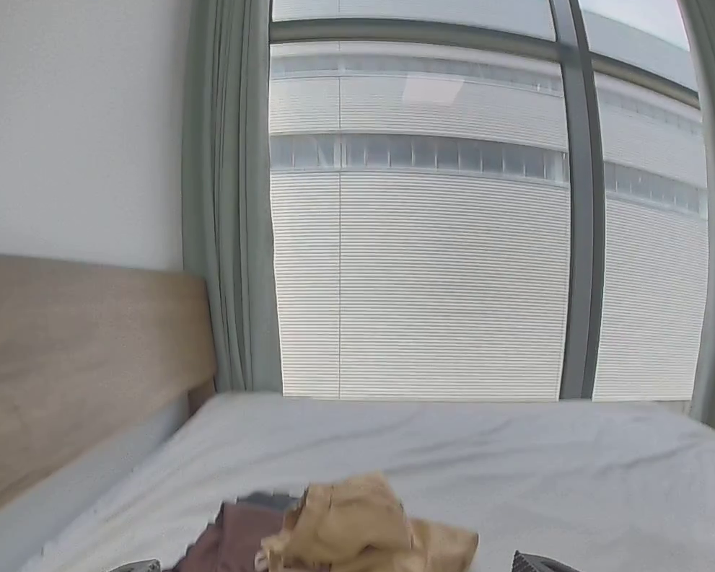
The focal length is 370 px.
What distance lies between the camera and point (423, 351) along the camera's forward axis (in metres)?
1.599

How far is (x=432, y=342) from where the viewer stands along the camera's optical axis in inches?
63.13

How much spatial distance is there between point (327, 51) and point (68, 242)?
4.822ft

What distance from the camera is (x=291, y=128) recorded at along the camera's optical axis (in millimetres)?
1637

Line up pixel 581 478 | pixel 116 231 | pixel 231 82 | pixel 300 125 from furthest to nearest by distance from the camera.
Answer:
1. pixel 300 125
2. pixel 231 82
3. pixel 116 231
4. pixel 581 478

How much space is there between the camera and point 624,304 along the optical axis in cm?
154.7

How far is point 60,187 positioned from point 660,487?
152.1 centimetres

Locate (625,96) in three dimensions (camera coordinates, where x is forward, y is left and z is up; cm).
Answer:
(162.4, -133.5, 101.8)

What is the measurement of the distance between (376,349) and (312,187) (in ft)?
2.451

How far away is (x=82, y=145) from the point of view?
29.67 inches

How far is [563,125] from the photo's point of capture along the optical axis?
169.7 centimetres

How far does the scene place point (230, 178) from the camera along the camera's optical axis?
1.399m

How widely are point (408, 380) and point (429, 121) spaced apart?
1.153 meters

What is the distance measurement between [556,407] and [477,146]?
3.831 ft

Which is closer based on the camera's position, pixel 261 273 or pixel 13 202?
pixel 13 202

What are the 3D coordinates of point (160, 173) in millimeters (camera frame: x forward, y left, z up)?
(1216, 673, 420)

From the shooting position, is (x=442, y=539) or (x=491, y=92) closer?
(x=442, y=539)

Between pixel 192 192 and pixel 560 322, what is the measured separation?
1.695 m

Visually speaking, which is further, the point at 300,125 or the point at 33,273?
the point at 300,125

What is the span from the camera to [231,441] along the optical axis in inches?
35.56

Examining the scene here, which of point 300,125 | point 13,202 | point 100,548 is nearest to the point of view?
point 100,548

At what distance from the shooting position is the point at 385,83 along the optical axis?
166.2 centimetres

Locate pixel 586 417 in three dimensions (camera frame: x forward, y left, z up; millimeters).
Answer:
(1229, -876, -451)
